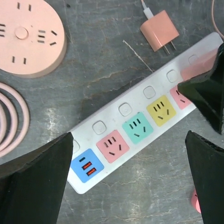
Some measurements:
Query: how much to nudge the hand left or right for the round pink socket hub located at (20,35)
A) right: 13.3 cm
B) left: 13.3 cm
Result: B
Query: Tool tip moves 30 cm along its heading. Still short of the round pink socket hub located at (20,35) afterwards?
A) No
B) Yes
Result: A
